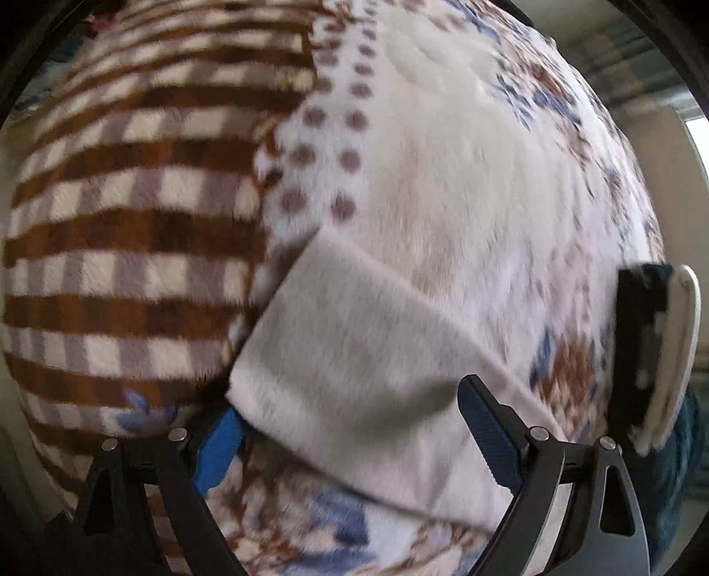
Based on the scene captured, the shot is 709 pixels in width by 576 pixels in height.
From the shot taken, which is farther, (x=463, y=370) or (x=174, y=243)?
(x=463, y=370)

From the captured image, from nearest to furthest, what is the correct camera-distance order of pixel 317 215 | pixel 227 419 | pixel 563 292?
1. pixel 227 419
2. pixel 317 215
3. pixel 563 292

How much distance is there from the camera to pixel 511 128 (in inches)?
5.72

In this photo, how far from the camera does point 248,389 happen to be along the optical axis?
89mm

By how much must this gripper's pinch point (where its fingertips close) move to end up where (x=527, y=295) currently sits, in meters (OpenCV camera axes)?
(0.102, -0.038, 0.007)

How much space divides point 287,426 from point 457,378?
0.076 metres

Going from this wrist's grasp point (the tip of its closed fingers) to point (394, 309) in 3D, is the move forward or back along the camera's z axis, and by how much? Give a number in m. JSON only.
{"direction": "back", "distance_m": 0.026}

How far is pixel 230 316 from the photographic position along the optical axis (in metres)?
0.090

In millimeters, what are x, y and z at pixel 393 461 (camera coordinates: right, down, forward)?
(17, 72, 105)

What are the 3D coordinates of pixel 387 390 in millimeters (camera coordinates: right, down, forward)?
(12, 36, 104)

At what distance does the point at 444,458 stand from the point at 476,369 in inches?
1.90

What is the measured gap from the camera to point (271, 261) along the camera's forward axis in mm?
95

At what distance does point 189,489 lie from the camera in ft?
0.135

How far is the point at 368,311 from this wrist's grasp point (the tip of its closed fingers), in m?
0.042

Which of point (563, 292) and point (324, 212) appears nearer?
point (324, 212)

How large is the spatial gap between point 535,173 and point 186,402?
24.5 centimetres

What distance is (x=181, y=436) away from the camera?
6.0cm

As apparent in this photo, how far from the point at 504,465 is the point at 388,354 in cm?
6.1

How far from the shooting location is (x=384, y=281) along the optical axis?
10.4cm

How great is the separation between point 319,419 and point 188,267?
0.075 m

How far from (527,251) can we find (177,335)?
18.4 cm

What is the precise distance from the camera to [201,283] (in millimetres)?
86

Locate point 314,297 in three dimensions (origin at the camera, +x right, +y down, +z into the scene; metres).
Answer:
(-0.015, -0.001, 0.098)

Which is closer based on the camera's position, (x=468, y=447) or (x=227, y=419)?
(x=227, y=419)

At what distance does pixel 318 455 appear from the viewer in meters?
0.095

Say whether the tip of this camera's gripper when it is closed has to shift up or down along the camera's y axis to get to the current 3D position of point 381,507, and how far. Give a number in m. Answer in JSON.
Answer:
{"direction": "down", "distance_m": 0.070}

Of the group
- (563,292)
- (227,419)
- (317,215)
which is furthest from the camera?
(563,292)
